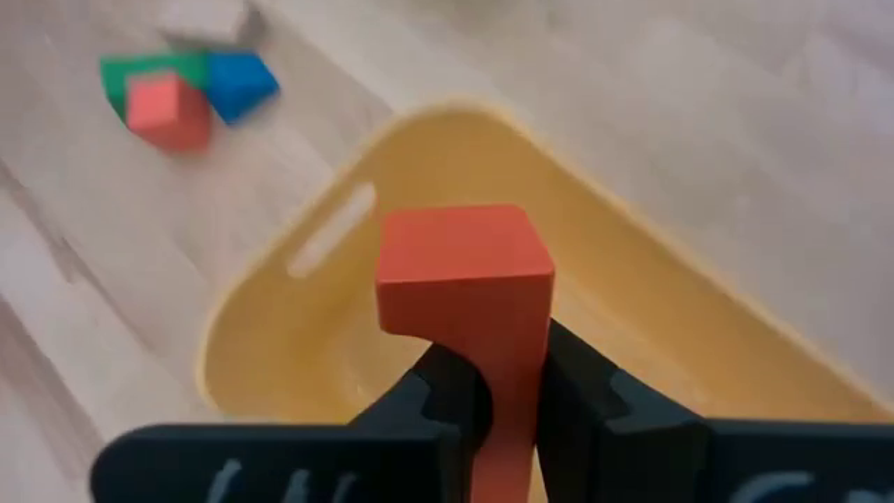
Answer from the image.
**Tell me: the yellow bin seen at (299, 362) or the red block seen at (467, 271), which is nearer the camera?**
the red block

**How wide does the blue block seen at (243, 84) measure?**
roughly 39 mm

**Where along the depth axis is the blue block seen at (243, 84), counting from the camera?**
roughly 255 mm

